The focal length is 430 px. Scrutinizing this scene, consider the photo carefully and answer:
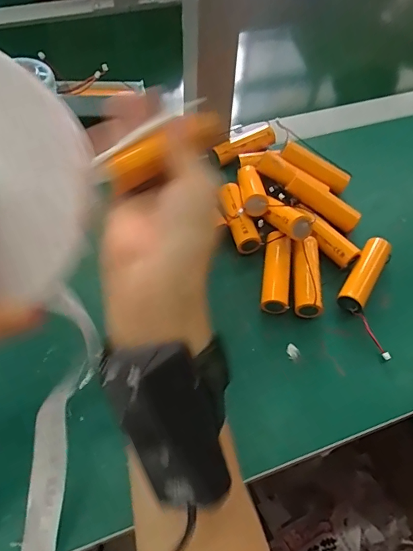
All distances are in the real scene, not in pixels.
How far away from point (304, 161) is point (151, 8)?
400 mm

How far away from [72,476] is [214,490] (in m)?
0.153

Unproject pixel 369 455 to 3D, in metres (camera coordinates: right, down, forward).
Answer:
(0.306, 0.336, 0.802)

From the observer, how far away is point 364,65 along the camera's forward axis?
0.957m

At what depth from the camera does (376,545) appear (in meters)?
0.669

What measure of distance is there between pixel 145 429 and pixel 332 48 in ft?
3.096

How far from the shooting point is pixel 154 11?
0.632m

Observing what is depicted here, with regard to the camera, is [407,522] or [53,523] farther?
[407,522]

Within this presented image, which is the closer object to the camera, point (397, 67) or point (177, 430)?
point (177, 430)

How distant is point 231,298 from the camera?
1.199 ft

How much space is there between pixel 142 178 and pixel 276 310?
16.3cm

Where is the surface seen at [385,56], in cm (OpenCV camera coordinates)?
(39.7, -48.7, 95.1)

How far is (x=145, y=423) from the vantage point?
0.155 meters

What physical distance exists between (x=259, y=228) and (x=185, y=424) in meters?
0.244

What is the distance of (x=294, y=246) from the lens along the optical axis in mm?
366

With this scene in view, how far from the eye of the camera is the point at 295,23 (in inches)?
30.73

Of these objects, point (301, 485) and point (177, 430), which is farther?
point (301, 485)

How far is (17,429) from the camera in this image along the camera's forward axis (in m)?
0.308

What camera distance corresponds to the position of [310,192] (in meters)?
0.388

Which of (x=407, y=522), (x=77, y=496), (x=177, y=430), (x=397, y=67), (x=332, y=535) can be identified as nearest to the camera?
(x=177, y=430)

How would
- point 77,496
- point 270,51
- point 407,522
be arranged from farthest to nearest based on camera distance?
point 270,51 > point 407,522 > point 77,496

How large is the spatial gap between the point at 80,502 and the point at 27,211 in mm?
194

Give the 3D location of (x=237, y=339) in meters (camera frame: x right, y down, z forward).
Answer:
(0.025, 0.051, 0.340)
